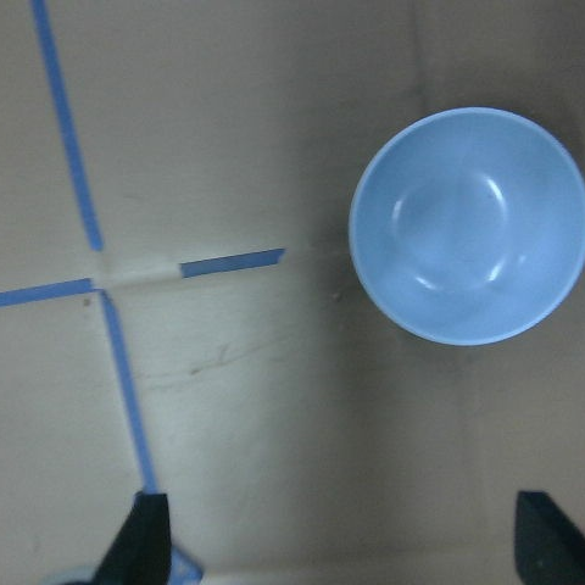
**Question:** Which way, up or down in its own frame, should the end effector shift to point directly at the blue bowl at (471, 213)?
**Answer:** Go up.

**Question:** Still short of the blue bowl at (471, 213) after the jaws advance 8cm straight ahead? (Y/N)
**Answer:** Y

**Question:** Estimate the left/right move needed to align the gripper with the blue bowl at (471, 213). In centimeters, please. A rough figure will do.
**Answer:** Probably 8cm right.

